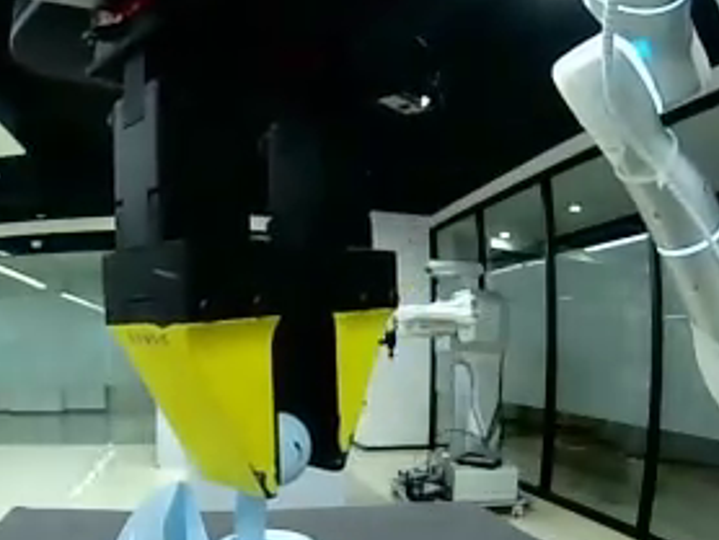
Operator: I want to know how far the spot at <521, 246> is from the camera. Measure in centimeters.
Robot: around 396.9 cm
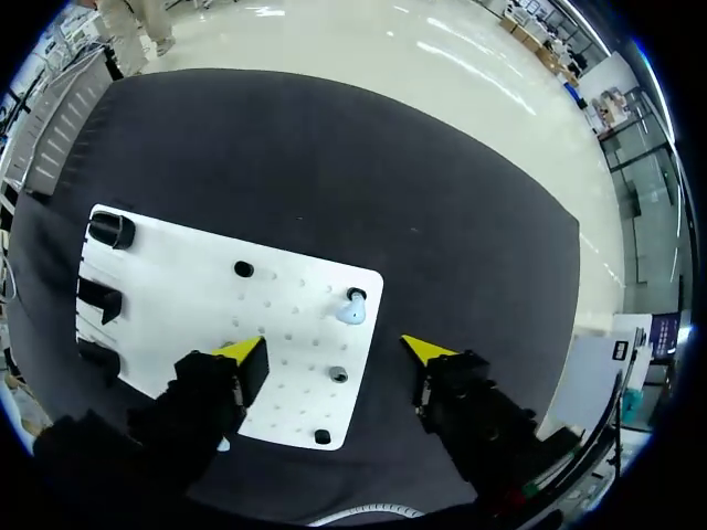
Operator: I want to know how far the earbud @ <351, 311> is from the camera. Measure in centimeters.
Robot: around 13.2 cm
